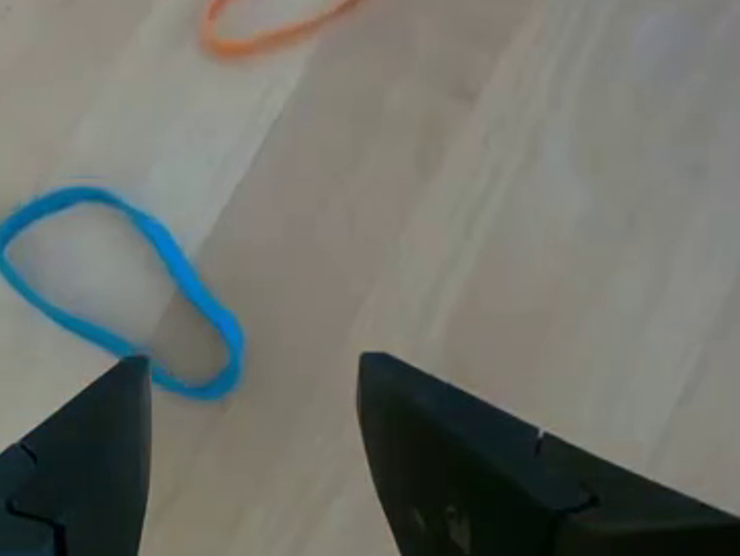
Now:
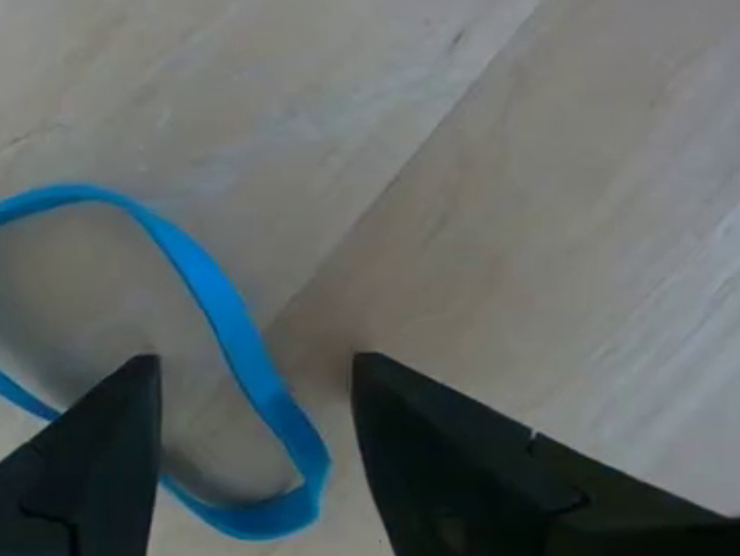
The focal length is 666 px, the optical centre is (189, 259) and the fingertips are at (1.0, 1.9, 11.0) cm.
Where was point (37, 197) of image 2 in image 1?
[55, 199]
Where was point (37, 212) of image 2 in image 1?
[58, 210]
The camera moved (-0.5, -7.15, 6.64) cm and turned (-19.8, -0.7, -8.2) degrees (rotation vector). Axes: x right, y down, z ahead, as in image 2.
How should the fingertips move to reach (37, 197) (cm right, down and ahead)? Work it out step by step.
Same point in image 1: (55, 199)
Lens distortion: small
With the camera's turn undone = (55, 199) rotated by (19.8, 0.7, 8.2) degrees = (79, -70)
Disparity in y = -70 - 197 = -267 px
Pixels from centre = -70 - 259 = -329 px
Depth = (focal length * move down - pixels from centre * move ahead) / disparity = (666 * (-7.15) - (-329) * 6.64) / (-267) = (-4761.9 - (-2184.56)) / (-267) = -2577.34 / (-267) = 9.7 cm
Right of the camera = (x - centre x) * depth / focal length = (37 - 189) * 9.7 / 666 = -2.2 cm
Down from the camera = (y - centre y) * depth / focal length = (197 - 259) * 9.7 / 666 = -0.9 cm
Offset = (right, down, depth) - fingertips = (-2.2, -0.9, 9.7) - (1.0, 1.9, 11.0) = (-3.2, -2.8, -1.3) cm
Between the fingers? no
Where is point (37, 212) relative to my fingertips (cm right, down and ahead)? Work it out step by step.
Same point in image 1: (58, 210)
Lens distortion: small
With the camera's turn undone = (58, 210) rotated by (19.8, 0.7, 8.2) degrees = (81, -57)
Disparity in y = -57 - 212 = -269 px
Pixels from centre = -57 - 259 = -316 px
Depth = (focal length * move down - pixels from centre * move ahead) / disparity = (666 * (-7.15) - (-316) * 6.64) / (-269) = (-4761.9 - (-2098.24)) / (-269) = -2663.66 / (-269) = 9.9 cm
Right of the camera = (x - centre x) * depth / focal length = (37 - 189) * 9.9 / 666 = -2.3 cm
Down from the camera = (y - centre y) * depth / focal length = (212 - 259) * 9.9 / 666 = -0.7 cm
Offset = (right, down, depth) - fingertips = (-2.3, -0.7, 9.9) - (1.0, 1.9, 11.0) = (-3.3, -2.6, -1.1) cm
Between the fingers? no
